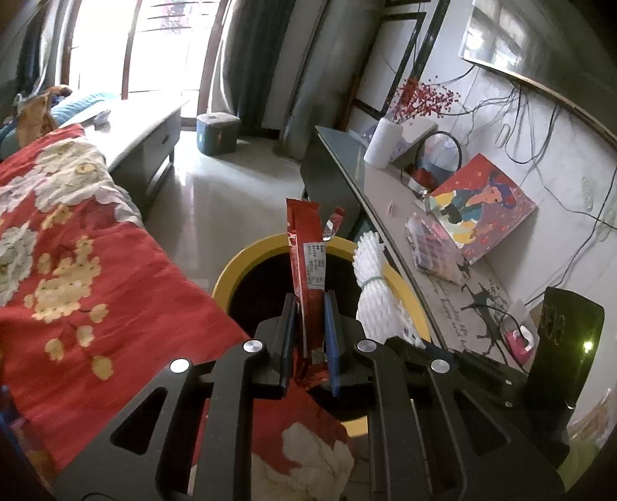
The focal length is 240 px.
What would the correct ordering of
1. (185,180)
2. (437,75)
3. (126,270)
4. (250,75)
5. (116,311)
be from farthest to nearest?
(250,75) > (185,180) > (437,75) > (126,270) > (116,311)

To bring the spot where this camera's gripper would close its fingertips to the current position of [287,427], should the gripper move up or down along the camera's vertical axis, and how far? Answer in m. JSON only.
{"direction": "down", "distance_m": 0.076}

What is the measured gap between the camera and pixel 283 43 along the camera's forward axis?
1.280m

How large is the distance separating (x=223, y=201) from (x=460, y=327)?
3.793 feet

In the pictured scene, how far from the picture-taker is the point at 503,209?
0.535 m

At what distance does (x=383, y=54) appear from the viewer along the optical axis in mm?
1134

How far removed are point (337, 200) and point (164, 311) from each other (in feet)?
2.444

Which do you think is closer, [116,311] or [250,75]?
[116,311]

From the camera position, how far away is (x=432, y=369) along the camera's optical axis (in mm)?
63

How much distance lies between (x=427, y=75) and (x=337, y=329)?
4.192 ft

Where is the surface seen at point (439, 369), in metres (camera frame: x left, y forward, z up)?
(-0.043, 0.062, -0.041)

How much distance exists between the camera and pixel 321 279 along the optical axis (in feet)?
0.403

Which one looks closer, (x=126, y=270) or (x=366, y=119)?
(x=126, y=270)

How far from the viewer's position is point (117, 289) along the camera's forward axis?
0.445 feet

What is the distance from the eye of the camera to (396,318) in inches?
6.85

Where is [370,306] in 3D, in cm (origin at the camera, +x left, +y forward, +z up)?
(-5.1, 18.8, -5.0)

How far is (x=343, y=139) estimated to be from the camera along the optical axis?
103.1 cm

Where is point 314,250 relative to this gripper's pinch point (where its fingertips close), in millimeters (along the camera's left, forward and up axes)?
(-4, 1, 32)

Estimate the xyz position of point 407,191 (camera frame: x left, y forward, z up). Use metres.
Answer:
(-0.359, 0.794, 0.196)

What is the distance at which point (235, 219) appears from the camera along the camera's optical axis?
110.6cm

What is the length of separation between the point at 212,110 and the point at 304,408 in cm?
197.2

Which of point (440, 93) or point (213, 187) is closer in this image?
point (440, 93)

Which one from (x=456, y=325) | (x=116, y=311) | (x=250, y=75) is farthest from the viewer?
(x=250, y=75)

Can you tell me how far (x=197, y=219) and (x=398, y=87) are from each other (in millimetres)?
1282

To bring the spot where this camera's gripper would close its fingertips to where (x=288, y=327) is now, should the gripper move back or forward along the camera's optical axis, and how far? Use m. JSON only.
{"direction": "back", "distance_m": 0.039}

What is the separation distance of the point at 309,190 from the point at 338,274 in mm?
814

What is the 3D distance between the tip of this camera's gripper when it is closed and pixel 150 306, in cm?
11.4
